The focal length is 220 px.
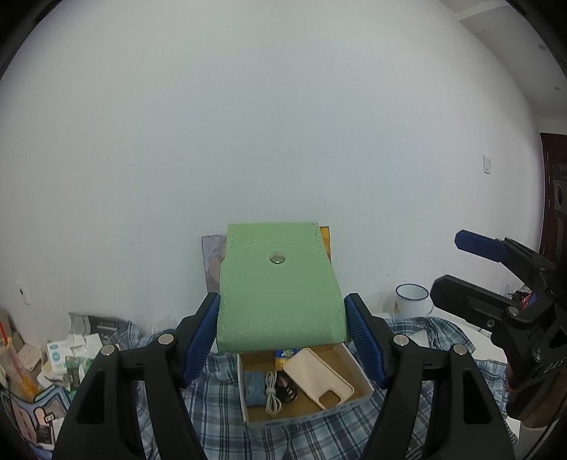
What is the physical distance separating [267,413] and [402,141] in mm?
766

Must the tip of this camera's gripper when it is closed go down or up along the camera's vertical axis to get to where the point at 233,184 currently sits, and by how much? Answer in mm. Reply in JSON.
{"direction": "up", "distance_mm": 157}

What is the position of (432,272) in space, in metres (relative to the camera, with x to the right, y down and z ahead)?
(0.565, 0.130, 0.684)

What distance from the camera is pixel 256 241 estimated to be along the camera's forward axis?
141mm

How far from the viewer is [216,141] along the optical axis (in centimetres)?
43.9

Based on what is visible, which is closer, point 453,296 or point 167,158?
point 453,296

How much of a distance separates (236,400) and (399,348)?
16.40 inches

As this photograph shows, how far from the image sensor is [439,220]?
2.109 ft

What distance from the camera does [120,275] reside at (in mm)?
442

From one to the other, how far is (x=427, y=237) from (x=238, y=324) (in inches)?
29.58

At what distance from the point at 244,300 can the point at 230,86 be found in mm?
506

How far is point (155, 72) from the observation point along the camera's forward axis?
1.154ft

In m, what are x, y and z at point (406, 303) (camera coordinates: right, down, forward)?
(0.341, 0.179, 0.520)

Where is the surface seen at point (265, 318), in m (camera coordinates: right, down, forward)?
(-0.009, 0.040, 0.104)

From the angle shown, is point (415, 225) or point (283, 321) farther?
point (415, 225)

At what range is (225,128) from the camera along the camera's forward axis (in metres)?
0.44

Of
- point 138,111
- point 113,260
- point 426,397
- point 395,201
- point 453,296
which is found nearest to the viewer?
point 453,296

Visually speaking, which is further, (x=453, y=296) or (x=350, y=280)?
(x=350, y=280)

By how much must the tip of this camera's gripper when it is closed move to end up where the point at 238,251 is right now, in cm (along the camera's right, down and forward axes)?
(-2.9, -2.7, 0.6)

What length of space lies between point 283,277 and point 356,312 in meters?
0.05

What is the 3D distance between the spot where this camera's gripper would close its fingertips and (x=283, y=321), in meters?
0.03

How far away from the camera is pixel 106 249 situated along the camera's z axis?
1.380 feet

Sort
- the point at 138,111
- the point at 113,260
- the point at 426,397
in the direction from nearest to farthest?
the point at 426,397 → the point at 138,111 → the point at 113,260

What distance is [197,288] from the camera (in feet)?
1.63

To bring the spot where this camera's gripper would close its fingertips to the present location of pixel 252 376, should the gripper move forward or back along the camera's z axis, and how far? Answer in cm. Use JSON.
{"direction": "forward", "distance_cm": 24.4}

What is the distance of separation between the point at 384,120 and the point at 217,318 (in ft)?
2.14

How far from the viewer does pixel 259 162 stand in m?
0.47
